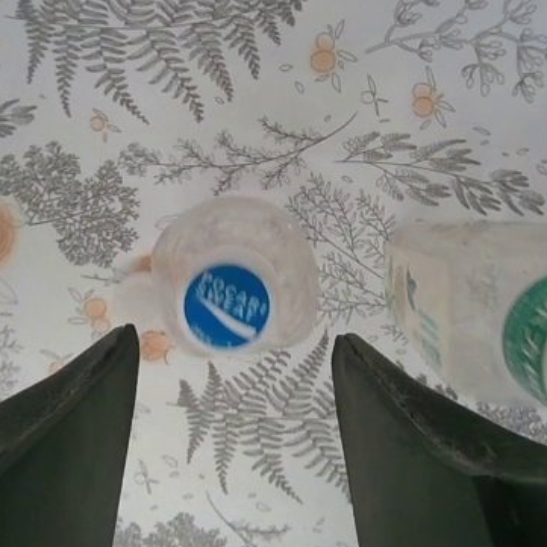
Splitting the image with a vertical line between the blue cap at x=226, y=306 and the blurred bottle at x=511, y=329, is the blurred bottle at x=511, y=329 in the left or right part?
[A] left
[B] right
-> [B]
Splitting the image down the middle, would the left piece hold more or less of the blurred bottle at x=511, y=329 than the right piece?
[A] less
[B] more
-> [A]
